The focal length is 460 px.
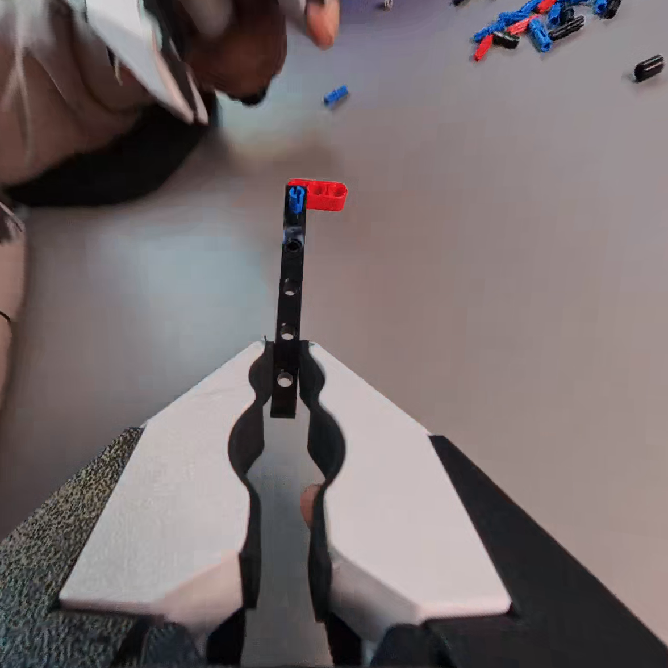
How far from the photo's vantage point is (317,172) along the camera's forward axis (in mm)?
273

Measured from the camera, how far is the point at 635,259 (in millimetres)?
189

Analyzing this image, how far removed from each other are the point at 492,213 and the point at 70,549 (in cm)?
21.0

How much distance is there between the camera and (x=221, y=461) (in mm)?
83

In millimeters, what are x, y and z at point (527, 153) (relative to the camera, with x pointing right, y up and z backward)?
(87, 81, -234)

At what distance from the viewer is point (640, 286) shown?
0.183 m

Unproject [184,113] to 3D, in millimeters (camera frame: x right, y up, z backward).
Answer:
(-51, 71, -157)

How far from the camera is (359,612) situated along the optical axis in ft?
0.220

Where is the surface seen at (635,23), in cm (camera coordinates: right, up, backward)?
(14.3, 14.6, -25.8)

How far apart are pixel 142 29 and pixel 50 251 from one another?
0.219m

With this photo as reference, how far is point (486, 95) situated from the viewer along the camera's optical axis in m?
0.264

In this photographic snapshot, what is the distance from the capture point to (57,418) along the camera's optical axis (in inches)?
9.24

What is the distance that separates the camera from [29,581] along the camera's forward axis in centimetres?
5.8

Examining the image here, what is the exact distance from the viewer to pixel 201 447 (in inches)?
3.40
